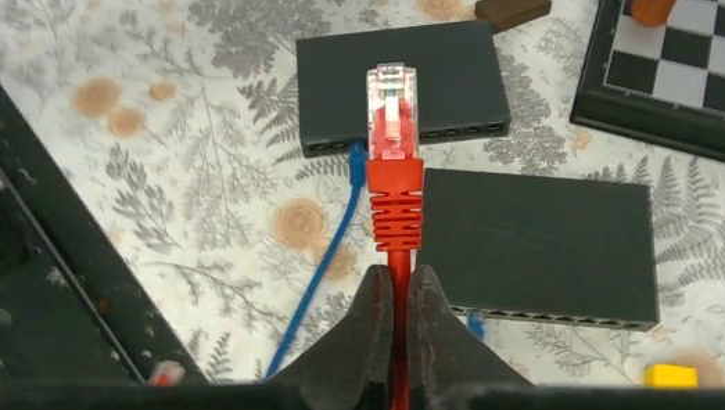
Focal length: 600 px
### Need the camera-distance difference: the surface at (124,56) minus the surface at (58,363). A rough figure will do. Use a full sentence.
The distance from the camera to the surface at (124,56) minus the distance to the surface at (58,363) comes out to 116 millimeters.

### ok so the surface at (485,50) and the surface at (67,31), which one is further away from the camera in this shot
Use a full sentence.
Looking at the surface at (485,50) and the surface at (67,31), the one further back is the surface at (67,31).

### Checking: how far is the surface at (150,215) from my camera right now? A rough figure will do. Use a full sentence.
Measured from the camera, the surface at (150,215) is 460 millimeters away.

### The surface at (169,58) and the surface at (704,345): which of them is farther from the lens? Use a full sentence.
For the surface at (169,58) versus the surface at (704,345), the deeper object is the surface at (169,58).

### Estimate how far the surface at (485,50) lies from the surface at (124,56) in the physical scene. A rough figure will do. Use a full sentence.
The segment joining the surface at (124,56) and the surface at (485,50) has a length of 309 millimeters.

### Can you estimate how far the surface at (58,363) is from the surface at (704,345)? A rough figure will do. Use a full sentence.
The surface at (704,345) and the surface at (58,363) are 431 millimeters apart.

